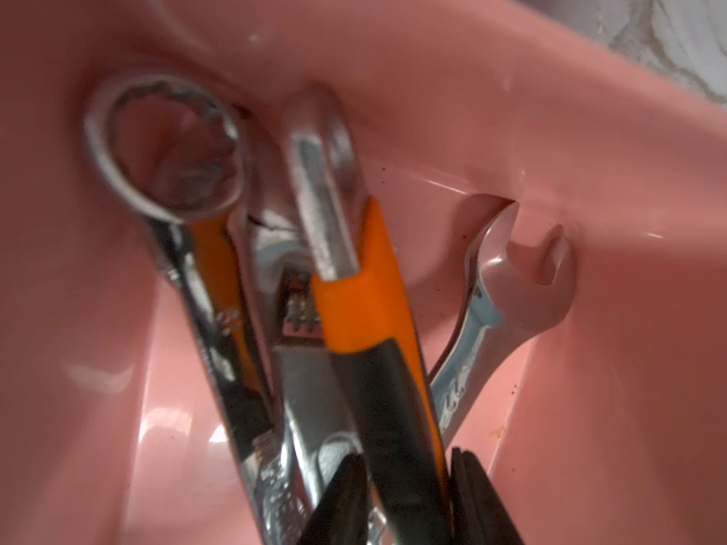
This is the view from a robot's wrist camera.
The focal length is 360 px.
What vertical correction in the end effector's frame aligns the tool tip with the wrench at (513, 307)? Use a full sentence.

The gripper's vertical error to the wrench at (513, 307), expressed in its own frame, is 2.2 centimeters up.

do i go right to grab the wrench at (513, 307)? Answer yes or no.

Yes.

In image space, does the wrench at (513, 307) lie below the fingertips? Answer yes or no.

No.

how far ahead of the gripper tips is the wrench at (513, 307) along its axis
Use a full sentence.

The forward distance from the fingertips along the approach axis to the wrench at (513, 307) is 4.1 centimeters.

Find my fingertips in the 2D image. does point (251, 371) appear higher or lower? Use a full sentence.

In the 2D image, point (251, 371) appears higher than the fingertips.

